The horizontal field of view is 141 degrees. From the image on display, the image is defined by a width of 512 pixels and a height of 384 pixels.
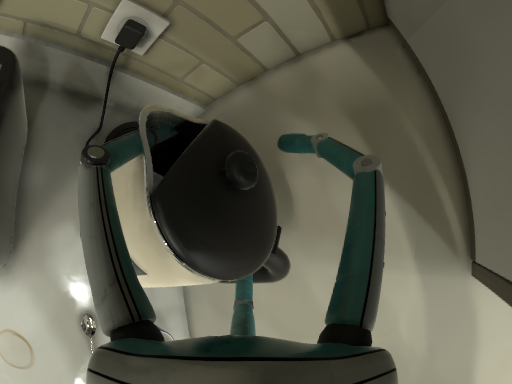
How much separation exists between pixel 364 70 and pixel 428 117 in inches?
4.66

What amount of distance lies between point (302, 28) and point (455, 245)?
367mm

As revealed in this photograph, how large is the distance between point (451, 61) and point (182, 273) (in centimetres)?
27.5

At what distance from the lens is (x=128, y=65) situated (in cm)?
27.5

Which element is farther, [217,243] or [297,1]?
[297,1]

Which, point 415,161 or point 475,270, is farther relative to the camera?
point 415,161

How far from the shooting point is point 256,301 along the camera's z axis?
1.018 ft

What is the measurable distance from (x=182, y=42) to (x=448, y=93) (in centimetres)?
36.8

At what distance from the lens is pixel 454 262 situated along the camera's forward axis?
0.153 meters

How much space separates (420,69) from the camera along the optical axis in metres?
0.185

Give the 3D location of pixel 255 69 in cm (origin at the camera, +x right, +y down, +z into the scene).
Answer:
(-0.1, -23.0, 34.3)

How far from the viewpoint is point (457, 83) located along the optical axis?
106 mm

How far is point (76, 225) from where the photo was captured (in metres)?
0.266

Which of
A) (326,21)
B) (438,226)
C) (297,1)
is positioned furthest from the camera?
(326,21)

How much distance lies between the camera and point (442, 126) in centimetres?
17.7

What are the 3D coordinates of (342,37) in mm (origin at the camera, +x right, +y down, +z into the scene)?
(145, -258, 259)

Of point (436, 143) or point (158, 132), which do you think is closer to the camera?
point (158, 132)

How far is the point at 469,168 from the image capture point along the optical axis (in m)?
0.131

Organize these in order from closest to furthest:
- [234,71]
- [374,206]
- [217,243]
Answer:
[374,206] → [217,243] → [234,71]

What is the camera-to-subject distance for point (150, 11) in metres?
0.180

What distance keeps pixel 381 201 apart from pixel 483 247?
18.4 cm

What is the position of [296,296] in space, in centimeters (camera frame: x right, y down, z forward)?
(5.9, 15.2, 27.2)

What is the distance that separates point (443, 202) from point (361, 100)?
0.174 meters
